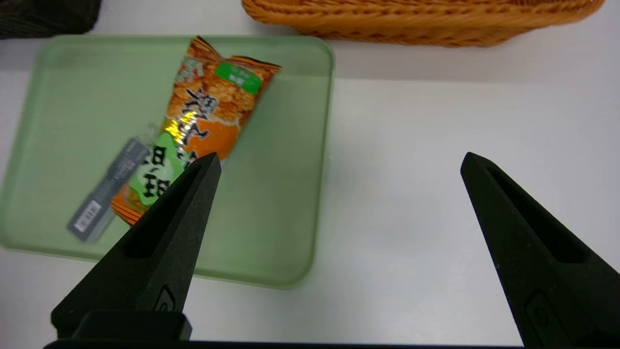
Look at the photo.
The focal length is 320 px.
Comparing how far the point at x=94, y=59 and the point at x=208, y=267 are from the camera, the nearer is the point at x=208, y=267.
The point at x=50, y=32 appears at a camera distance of 393 mm.
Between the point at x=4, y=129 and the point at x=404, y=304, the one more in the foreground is the point at x=404, y=304.
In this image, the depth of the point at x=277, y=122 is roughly 344 mm.
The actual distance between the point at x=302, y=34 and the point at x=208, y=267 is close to 273 mm.
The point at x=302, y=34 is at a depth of 353 mm.
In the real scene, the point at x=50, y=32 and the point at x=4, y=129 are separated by 137 mm, point to point.
